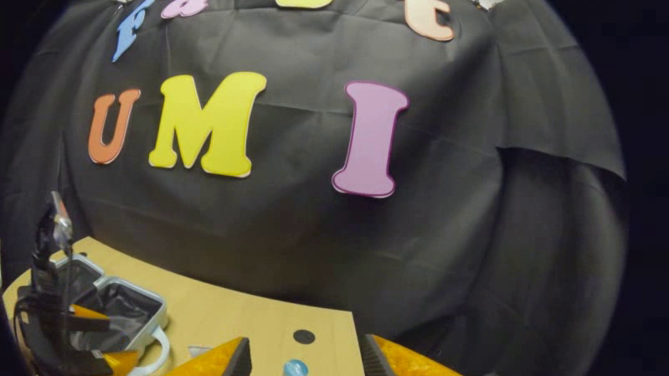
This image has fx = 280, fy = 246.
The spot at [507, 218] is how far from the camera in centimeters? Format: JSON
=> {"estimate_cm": 73.8}
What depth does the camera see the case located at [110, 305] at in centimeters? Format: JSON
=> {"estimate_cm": 44.4}
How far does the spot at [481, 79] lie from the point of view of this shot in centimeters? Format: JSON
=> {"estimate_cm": 76.1}
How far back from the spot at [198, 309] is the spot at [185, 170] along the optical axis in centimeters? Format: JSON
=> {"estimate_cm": 13.0}
